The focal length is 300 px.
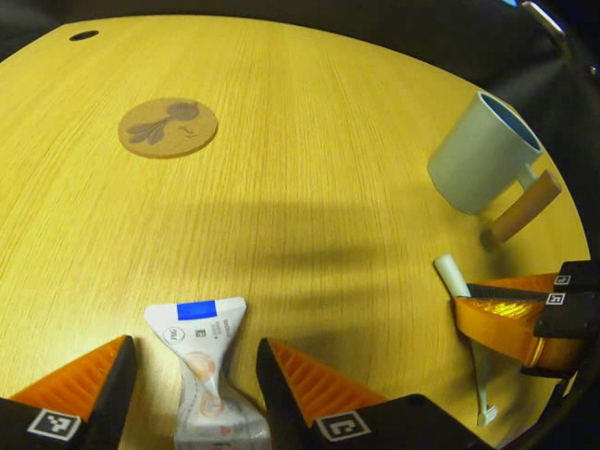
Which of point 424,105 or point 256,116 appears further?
point 424,105

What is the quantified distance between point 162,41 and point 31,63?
0.705ft

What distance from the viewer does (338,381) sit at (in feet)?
0.348

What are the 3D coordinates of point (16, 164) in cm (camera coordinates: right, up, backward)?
(-23.3, 6.3, -16.0)

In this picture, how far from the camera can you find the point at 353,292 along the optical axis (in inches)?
7.40

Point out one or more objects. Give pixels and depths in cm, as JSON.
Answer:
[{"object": "coaster", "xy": [168, 128], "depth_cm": 21.9}, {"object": "desktop", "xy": [23, 204], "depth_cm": 14.7}]

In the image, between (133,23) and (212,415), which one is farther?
(133,23)

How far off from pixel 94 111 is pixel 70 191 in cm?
11.3

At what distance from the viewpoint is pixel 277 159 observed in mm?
233

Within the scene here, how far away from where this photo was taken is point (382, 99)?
352mm

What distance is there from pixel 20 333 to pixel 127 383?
88 millimetres

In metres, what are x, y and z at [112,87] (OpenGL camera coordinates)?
(-0.187, 0.175, -0.241)

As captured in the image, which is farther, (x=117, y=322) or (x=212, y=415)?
(x=117, y=322)

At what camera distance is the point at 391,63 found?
467 millimetres

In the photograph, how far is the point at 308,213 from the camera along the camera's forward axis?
212 millimetres

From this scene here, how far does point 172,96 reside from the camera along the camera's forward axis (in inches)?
9.83

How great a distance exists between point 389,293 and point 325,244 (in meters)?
0.060

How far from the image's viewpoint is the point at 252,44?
1.201 ft
